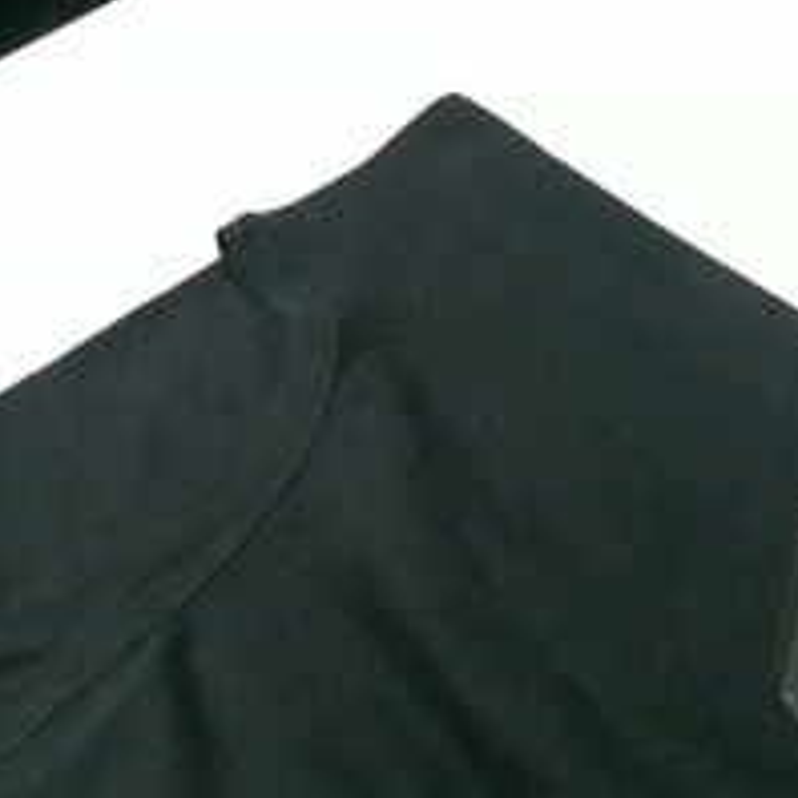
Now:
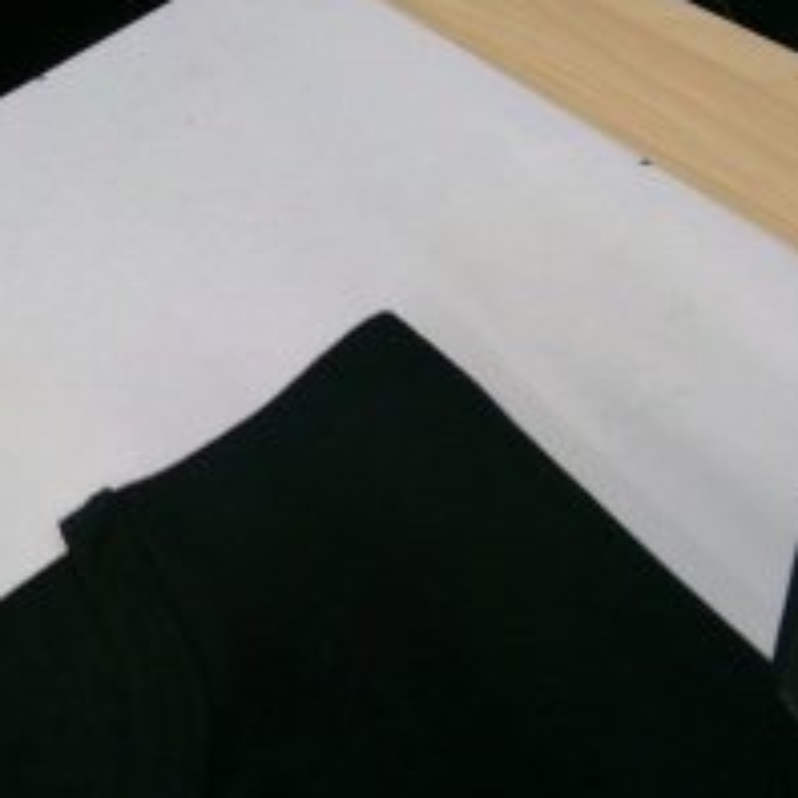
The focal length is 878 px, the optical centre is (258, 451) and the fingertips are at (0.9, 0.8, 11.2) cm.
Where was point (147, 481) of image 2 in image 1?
[278, 209]
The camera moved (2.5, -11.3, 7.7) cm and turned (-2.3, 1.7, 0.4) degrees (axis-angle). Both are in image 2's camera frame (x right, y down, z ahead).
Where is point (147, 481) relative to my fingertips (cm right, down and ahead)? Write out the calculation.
In image 1: (278, 209)
Lens distortion: small
Corrected for the turn = (278, 209) rotated by (2.3, -1.7, -0.4) degrees = (250, 171)
Parallax in y = 171 - 481 = -310 px
Pixels from centre = 171 - 451 = -280 px
Depth = (focal length * move down - pixels from centre * move ahead) / parallax = (878 * (-11.3) - (-280) * 7.7) / (-310) = (-9921.4 - (-2156)) / (-310) = -7765.4 / (-310) = 25.0 cm
Right of the camera = (x - centre x) * depth / focal length = (147 - 258) * 25.0 / 878 = -3.2 cm
Down from the camera = (y - centre y) * depth / focal length = (481 - 451) * 25.0 / 878 = 0.9 cm
From the fingertips = (right, down, depth) - fingertips = (-3.2, 0.9, 25.0) - (0.9, 0.8, 11.2) = (-4.1, 0.1, 13.8) cm
Would closing now pinch that exact spot? no
